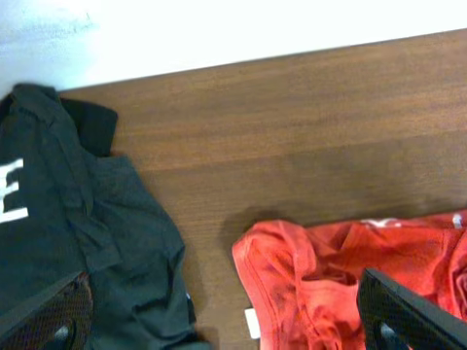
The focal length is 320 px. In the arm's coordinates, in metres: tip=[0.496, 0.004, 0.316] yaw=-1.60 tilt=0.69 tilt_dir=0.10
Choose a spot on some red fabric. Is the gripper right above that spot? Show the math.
Red fabric: pixel (457, 257)
Going straight down, the gripper lands at: (250, 257)
Error right in the image ~ 0.234 m
Error up in the image ~ 0.003 m
Image right, in the arm's axes = (cos(yaw), sin(yaw)) = (cos(-1.60), sin(-1.60)) = (-0.029, -1.000)
Image up, in the arm's axes = (-sin(yaw), cos(yaw)) = (1.000, -0.029)
Move = error right * image right + error up * image up = 0.234 * (-0.029, -1.000) + 0.003 * (1.000, -0.029) = (-0.004, -0.234) m
New position = tip + move = (0.496, 0.004) + (-0.004, -0.234) = (0.492, -0.230) m
Length of the move = sqrt((-0.004)**2 + (-0.234)**2) = 0.234 m
Lined up (within 0.02 m)? 0.234 >= 0.02, so no
